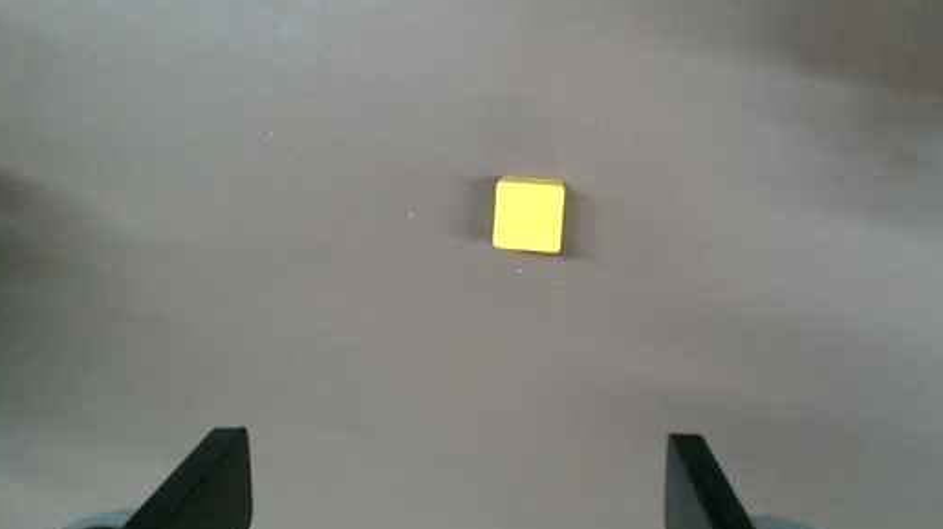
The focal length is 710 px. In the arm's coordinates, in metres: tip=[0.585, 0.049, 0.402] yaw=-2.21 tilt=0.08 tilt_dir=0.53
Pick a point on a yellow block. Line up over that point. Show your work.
Yellow block: pixel (530, 204)
Where the gripper would land: (528, 232)
Offset right in the picture: about 0.001 m
Offset up in the picture: about 0.021 m
Picture right, in the arm's axes = (cos(yaw), sin(yaw)) = (cos(-2.21), sin(-2.21)) = (-0.597, -0.803)
Picture up, in the arm's axes = (-sin(yaw), cos(yaw)) = (0.803, -0.597)
Move = offset right * picture right + offset up * picture up = 0.001 * (-0.597, -0.803) + 0.021 * (0.803, -0.597) = (0.016, -0.013) m
Target = tip + move = (0.585, 0.049) + (0.016, -0.013) = (0.601, 0.036) m
Distance to move = sqrt(0.016^2 + (-0.013)^2) = 0.021 m
Lined up before moving (within 0.02 m)? 0.021 >= 0.02, so no
